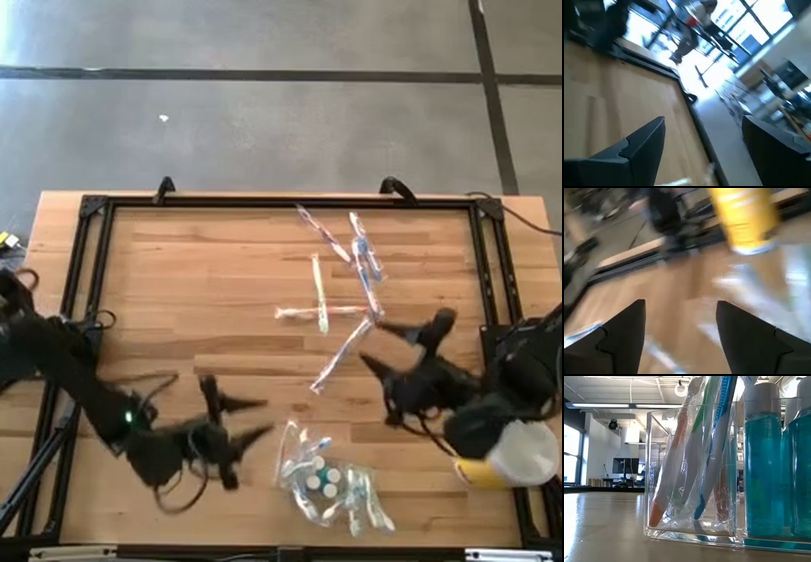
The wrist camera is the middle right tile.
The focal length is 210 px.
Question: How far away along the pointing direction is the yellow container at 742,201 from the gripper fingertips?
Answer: 12.9 inches

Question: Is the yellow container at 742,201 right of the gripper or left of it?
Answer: Right

